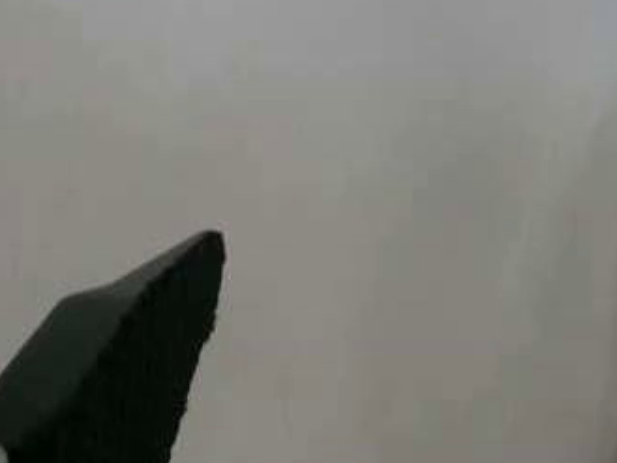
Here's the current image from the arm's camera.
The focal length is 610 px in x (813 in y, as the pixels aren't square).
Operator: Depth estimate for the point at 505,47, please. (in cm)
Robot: Around 42.6 centimetres
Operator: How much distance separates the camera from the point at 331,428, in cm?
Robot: Around 51.8 centimetres
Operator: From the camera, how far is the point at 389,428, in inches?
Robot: Around 19.9 inches
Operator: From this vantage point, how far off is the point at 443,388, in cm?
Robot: Around 48.8 centimetres
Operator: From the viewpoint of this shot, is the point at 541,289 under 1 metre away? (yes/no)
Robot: Yes
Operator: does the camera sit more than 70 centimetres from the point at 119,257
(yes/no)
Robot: No
